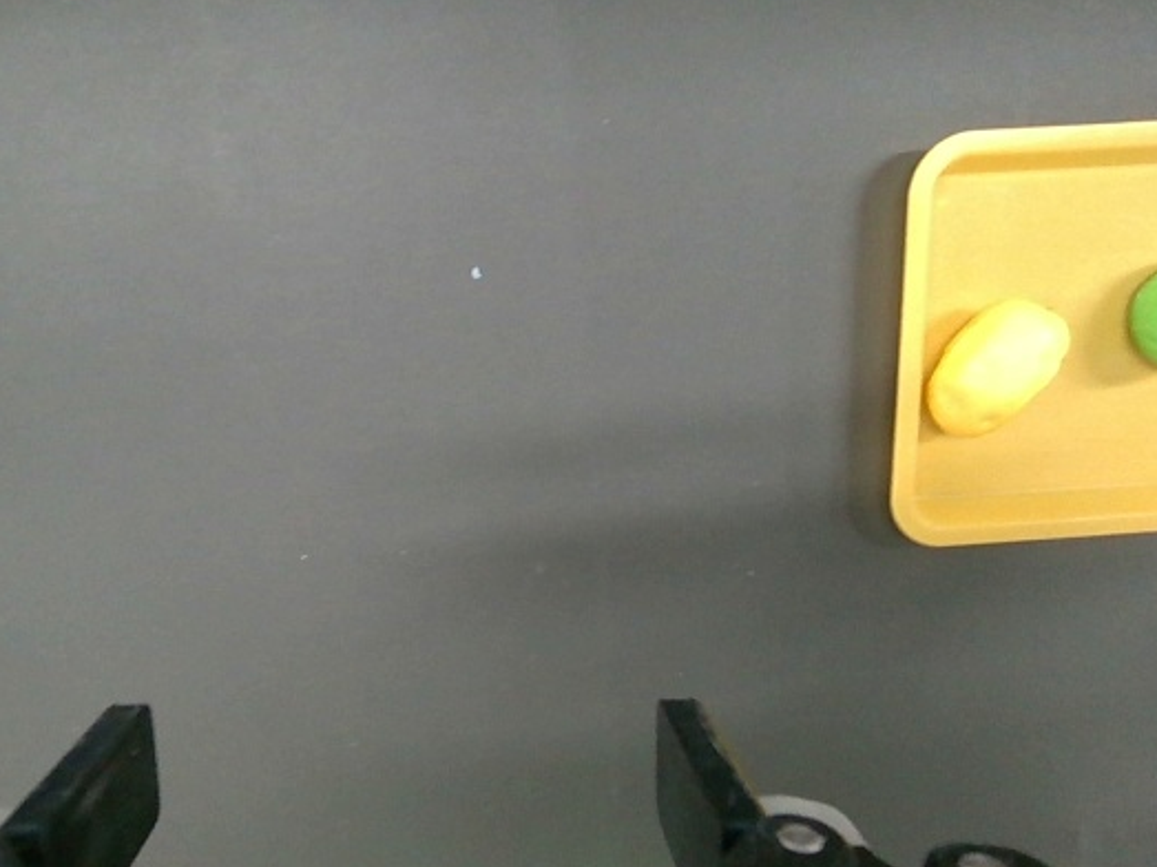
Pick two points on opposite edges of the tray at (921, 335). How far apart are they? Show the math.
Physical size: about 26.7 cm
Edge pixels: (1025, 129), (1025, 540)
Apparent size = 540 - 129 = 411 px
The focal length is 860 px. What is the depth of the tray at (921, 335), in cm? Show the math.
Distance from the camera = focal length * physical size / apparent size = 860 * 26.7 / 411 = 55.9 cm
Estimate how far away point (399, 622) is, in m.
0.597
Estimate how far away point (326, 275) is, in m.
0.543
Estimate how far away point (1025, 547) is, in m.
0.603
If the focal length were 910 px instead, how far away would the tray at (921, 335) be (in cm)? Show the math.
Distance from the camera = focal length * physical size / apparent size = 910 * 26.7 / 411 = 59.1 cm
